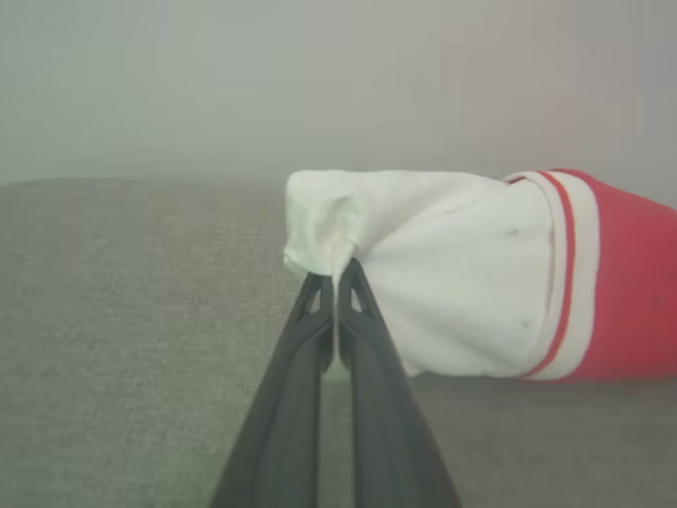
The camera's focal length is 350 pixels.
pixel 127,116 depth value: 40.0cm
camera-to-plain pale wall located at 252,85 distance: 36.2cm
